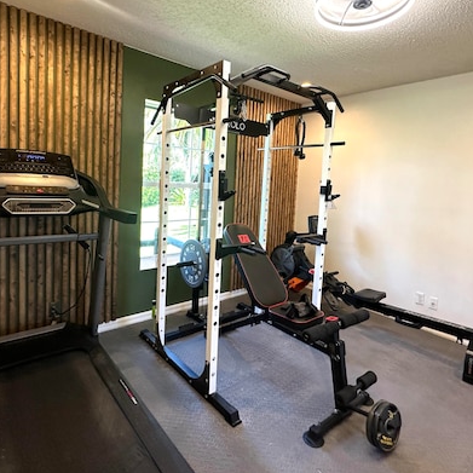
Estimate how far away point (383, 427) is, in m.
1.748
